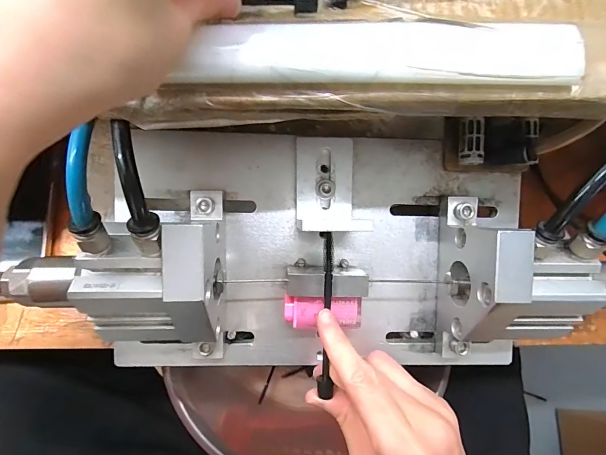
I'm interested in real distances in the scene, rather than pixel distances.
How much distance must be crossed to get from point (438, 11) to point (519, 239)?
0.118 meters

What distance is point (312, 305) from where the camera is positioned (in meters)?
0.218

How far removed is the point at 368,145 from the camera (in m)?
0.238

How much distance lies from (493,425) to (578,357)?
102.9cm

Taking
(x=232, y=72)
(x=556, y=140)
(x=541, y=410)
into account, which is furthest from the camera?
(x=541, y=410)

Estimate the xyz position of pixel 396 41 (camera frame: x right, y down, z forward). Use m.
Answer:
(0.040, -0.079, 0.149)

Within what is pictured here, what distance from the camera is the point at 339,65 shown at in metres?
0.149

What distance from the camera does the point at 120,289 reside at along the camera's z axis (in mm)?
170

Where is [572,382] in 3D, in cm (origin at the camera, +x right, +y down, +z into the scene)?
(87.8, 50.5, 114.4)

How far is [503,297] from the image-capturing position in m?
0.179

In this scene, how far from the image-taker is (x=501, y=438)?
0.391 m

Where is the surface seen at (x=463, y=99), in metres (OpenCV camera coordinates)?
(0.072, -0.058, 0.158)

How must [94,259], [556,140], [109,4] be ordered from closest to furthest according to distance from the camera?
[109,4] < [94,259] < [556,140]

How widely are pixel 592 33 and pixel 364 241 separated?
156 millimetres

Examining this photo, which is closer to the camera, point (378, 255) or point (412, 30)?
point (412, 30)

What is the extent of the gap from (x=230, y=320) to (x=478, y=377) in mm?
339

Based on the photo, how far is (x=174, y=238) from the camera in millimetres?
168

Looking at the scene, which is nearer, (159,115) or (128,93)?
(128,93)

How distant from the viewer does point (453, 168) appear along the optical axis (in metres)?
0.239

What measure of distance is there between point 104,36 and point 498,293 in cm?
19.3

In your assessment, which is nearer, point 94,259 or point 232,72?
point 232,72

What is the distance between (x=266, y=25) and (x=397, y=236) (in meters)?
0.154

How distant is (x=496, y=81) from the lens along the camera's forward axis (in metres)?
0.151
